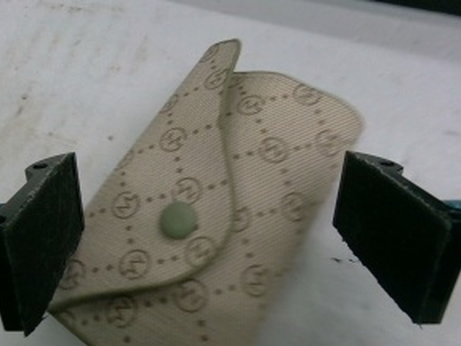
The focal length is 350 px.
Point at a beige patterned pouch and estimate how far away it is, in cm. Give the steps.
Location: (200, 210)
Endpoints: (113, 173), (289, 262)
Apparent size = sqrt((289 - 113)**2 + (262 - 173)**2) = 197 px
True size ~ 6.2 cm
Distance = focal length * true size / apparent size = 350 * 6.2 / 197 = 11.0 cm
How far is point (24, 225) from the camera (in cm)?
7.1
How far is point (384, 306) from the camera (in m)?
0.104
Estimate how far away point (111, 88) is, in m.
0.149
